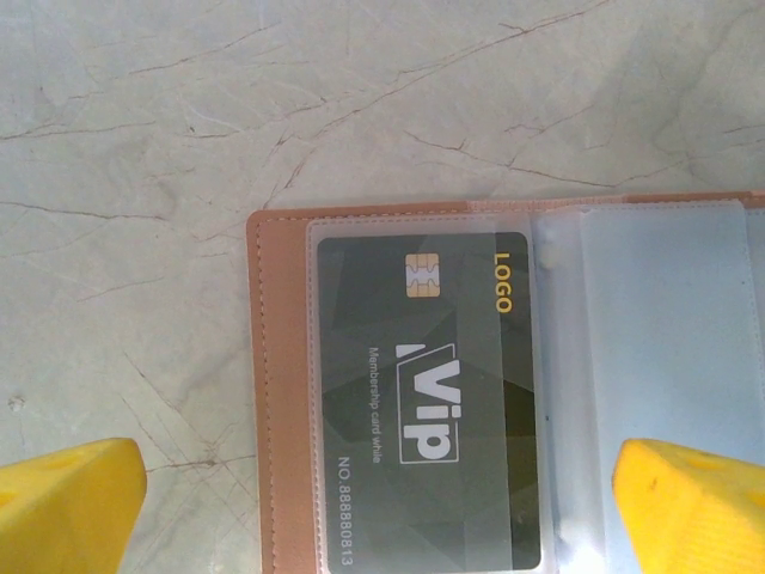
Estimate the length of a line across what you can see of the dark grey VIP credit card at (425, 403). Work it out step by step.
True size ≈ 5.7 cm
Edge pixels: (321, 407), (534, 400)
Size in pixels = √((534 - 321)² + (407 - 400)²) = 213 px
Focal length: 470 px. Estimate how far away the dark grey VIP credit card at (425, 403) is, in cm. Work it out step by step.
Distance = focal length × true size / size in pixels = 470 × 5.7 / 213 = 12.6 cm
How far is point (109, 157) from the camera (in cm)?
12.8
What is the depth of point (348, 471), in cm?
12.2
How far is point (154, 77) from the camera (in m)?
0.130
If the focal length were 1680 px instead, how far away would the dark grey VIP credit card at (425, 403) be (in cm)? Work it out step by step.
Distance = focal length × true size / size in pixels = 1680 × 5.7 / 213 = 45.0 cm
